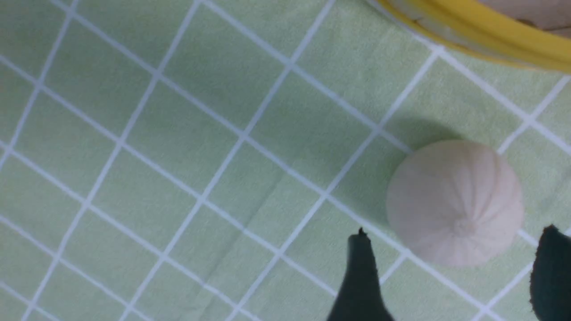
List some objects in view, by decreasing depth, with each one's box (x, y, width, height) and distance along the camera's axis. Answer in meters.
1. pale pink round object: [386, 140, 139, 127]; 0.146 m
2. yellow container: [377, 0, 194, 74]; 0.108 m

